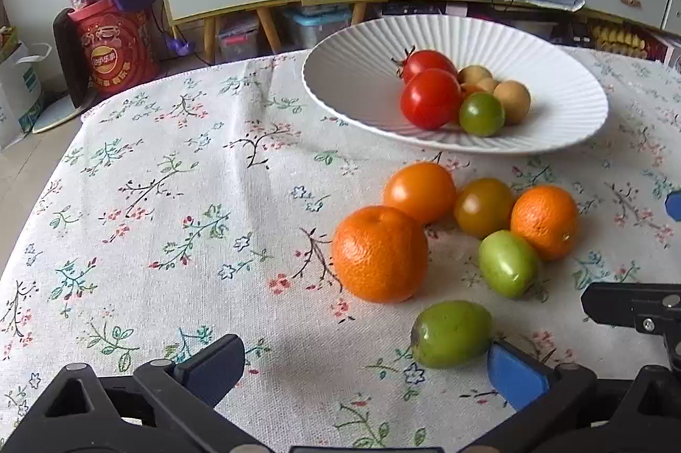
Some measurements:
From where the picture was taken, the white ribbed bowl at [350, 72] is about 26.4 centimetres away.
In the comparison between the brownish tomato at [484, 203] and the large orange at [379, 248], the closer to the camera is the large orange.
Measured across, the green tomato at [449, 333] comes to 3.2 centimetres.
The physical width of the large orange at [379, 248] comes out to 4.0 centimetres.
